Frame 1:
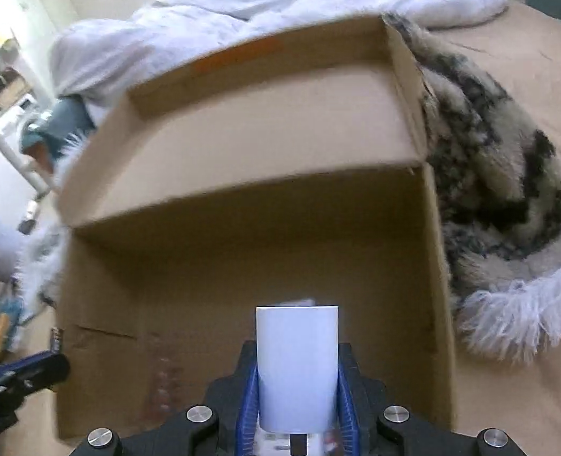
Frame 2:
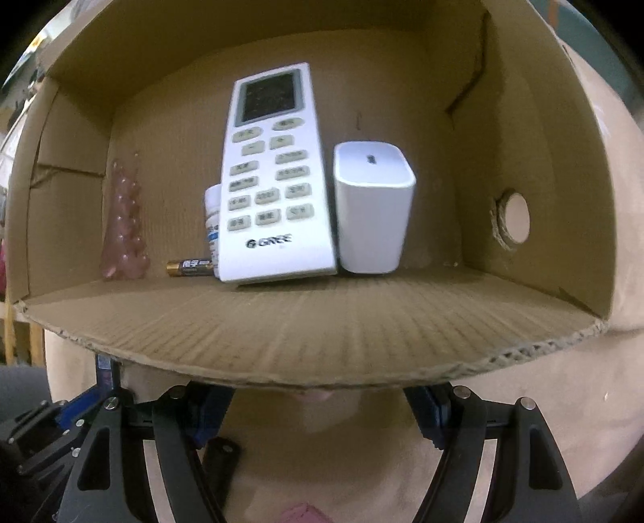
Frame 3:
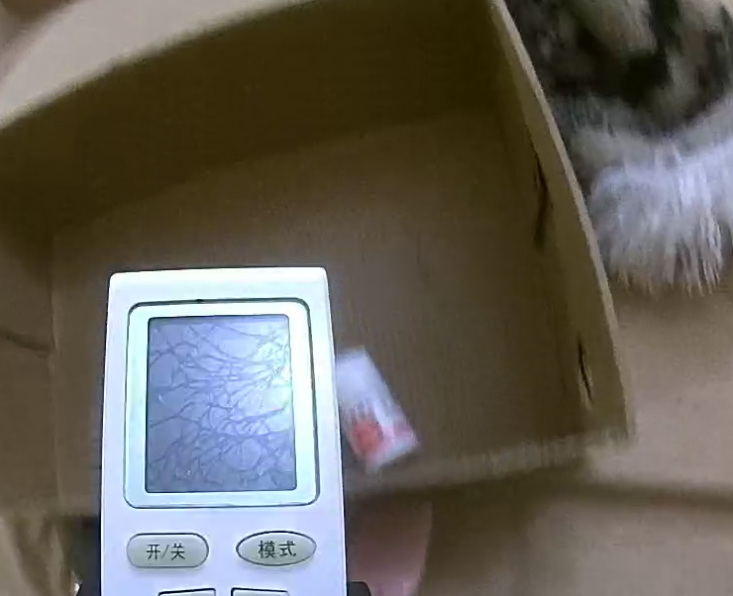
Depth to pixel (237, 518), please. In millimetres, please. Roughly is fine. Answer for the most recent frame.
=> I'd estimate 99 mm.
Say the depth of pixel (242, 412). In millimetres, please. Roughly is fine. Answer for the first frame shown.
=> Estimated at 76 mm.
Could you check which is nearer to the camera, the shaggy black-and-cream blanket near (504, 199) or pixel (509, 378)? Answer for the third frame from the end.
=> Pixel (509, 378) is the nearer one.
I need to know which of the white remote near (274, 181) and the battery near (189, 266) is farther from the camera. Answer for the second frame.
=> Looks like the battery.
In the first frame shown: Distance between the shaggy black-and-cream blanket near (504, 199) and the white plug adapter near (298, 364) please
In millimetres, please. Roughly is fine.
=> Around 228 mm.
